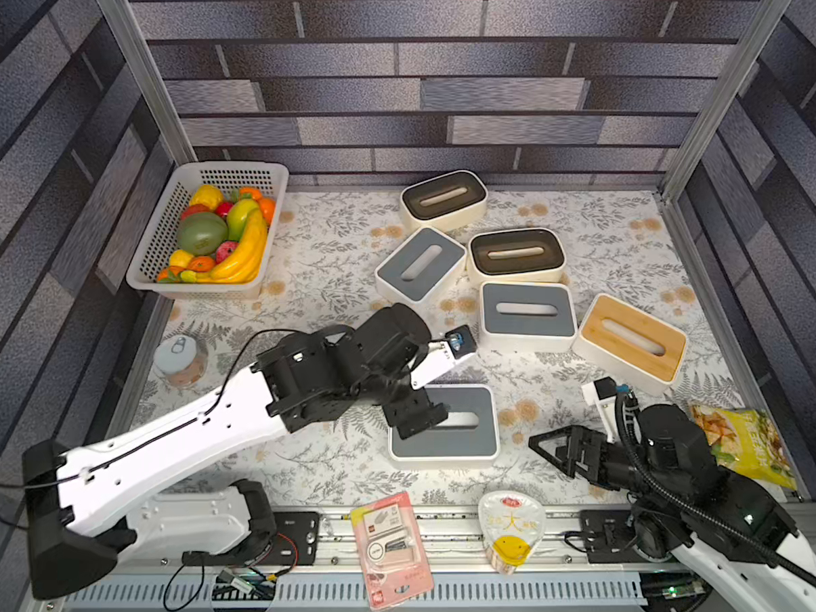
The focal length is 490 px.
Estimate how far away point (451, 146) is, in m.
1.19
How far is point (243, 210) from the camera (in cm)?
107.3
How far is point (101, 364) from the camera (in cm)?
88.6
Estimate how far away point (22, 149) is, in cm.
69.8
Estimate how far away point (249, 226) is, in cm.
102.6
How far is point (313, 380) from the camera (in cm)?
46.4
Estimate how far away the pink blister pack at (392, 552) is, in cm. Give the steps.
Actual span ≈ 9.8 cm
Opposite edges: (360, 560), (424, 543)
Apparent span = √((424 - 360)² + (560 - 543)²) = 66 px
Distance from the camera = focal length × actual span / apparent span = 490 × 9.8 / 66 = 72.8 cm
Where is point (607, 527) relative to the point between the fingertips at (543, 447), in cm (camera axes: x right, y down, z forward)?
10.3, 12.8, 1.3
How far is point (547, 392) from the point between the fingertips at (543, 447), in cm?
17.1
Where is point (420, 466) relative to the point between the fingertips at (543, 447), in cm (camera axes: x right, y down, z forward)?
-18.5, 6.2, 7.3
